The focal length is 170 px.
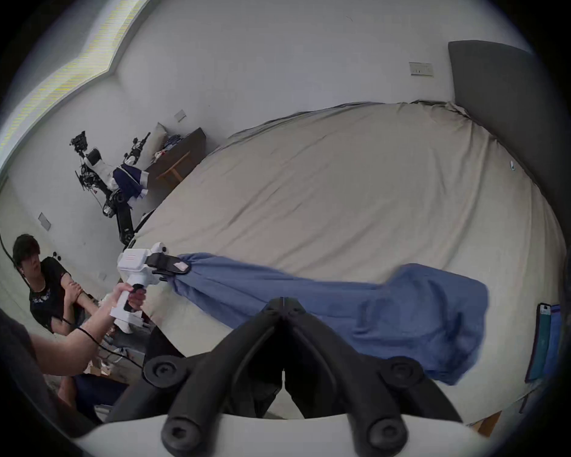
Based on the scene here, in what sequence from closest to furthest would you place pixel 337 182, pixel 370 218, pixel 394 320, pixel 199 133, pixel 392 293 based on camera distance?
pixel 394 320 < pixel 392 293 < pixel 370 218 < pixel 337 182 < pixel 199 133

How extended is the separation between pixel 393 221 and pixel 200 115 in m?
1.893

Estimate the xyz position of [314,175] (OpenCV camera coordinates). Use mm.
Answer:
(88, -161, 507)

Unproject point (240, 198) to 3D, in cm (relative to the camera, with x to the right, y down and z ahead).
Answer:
(-15.6, -10.3, 57.5)

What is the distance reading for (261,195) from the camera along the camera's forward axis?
535 millimetres

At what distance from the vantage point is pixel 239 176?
70.7 cm

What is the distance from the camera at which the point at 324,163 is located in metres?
0.540

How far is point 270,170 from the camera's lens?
2.092 feet

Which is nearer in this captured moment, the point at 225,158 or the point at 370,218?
the point at 370,218

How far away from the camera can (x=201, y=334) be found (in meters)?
0.282

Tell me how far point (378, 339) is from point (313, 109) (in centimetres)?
140.2

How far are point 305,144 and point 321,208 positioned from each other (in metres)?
0.436

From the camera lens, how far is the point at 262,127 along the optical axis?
48.15 inches

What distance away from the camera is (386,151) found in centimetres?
47.3

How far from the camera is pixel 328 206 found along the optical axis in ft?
1.307

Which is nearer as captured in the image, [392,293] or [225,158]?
[392,293]

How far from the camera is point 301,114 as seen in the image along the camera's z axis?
3.712ft

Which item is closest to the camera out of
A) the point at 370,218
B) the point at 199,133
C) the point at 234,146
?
the point at 370,218

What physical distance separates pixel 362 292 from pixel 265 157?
0.704m

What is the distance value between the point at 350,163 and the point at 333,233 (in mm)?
281

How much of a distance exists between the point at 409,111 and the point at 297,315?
1145 millimetres

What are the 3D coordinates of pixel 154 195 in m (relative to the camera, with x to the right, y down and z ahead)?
(-1.447, -0.365, 1.527)

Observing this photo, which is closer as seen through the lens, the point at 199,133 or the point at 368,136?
the point at 368,136
